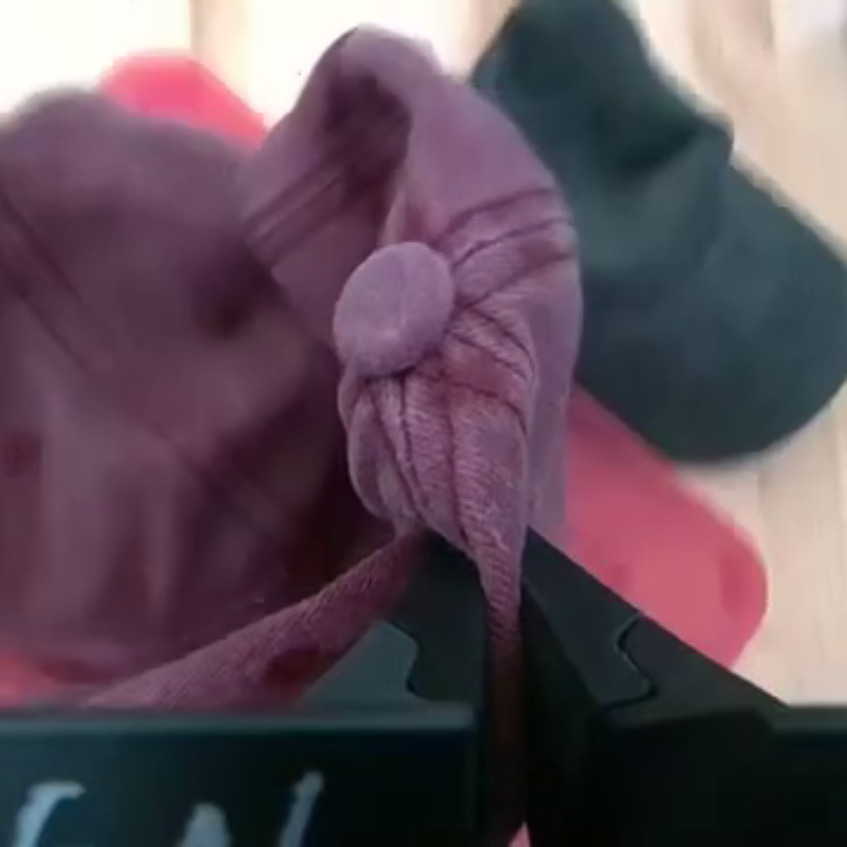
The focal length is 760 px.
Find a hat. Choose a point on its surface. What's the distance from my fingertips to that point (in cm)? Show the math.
Where the fingertips would meet: at (490, 564), depth: about 11.0 cm
Hat: at (725, 325), depth: about 29.5 cm
Ahead = object depth - fingertip depth = 29.5 - 11.0 = 18.5 cm
Right of the fingertips: about 10.9 cm
Down from the fingertips: about -6.0 cm
Distance = sqrt(ahead^2 + right^2 + down^2) = sqrt(18.5^2 + 10.9^2 + (-6.0)^2) = 22.3 cm
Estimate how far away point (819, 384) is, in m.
0.31
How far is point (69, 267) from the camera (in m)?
0.18
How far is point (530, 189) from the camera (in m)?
0.11
